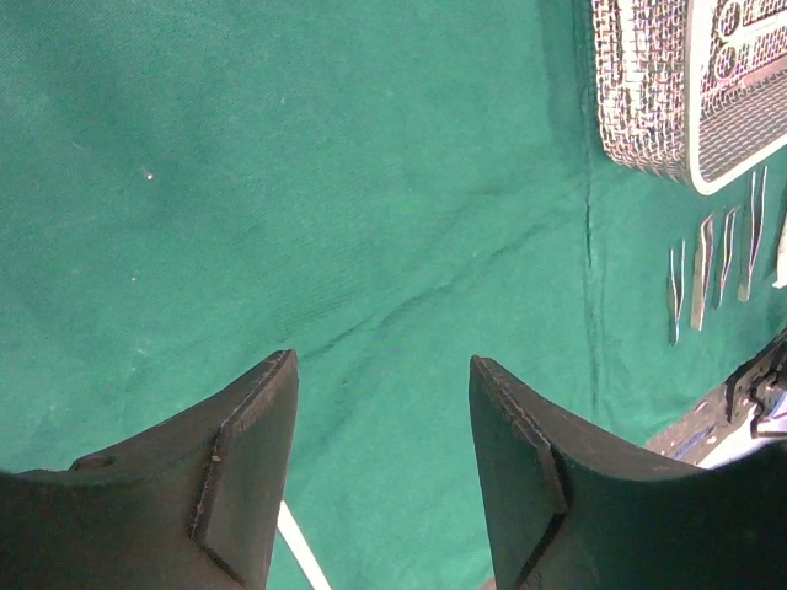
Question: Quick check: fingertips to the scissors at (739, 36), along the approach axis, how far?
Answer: Approximately 293 mm.

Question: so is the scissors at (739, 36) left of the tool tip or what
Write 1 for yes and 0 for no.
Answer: 0

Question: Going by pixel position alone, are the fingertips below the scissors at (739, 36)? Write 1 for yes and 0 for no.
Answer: 1.

